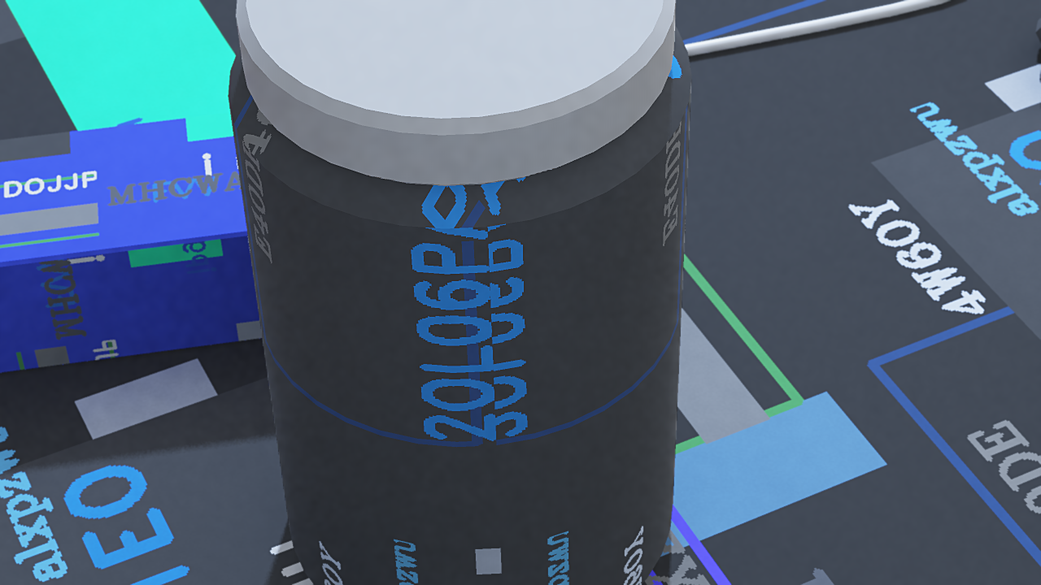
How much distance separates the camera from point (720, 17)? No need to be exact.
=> 63 cm
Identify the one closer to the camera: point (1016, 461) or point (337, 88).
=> point (337, 88)
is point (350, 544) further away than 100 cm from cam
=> no
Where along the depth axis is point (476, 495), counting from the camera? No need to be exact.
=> 43 cm
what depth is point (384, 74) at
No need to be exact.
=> 38 cm
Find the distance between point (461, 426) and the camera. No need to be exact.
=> 41 cm
